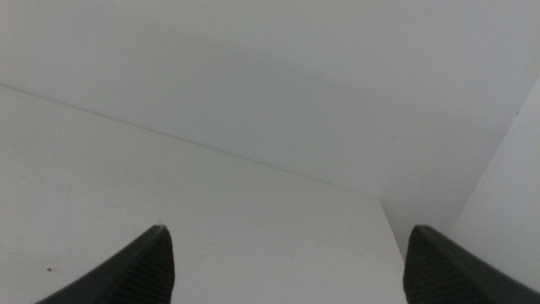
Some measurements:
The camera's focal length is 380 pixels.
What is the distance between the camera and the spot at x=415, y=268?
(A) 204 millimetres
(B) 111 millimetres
(B)
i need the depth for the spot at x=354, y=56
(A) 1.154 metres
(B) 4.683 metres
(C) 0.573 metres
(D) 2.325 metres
(C)
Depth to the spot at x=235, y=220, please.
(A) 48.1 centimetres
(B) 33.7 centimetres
(A)
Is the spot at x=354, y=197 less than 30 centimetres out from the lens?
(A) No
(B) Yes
(A)
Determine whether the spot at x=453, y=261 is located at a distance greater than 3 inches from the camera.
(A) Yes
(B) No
(A)
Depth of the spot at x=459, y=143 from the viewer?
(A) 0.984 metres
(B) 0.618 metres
(B)
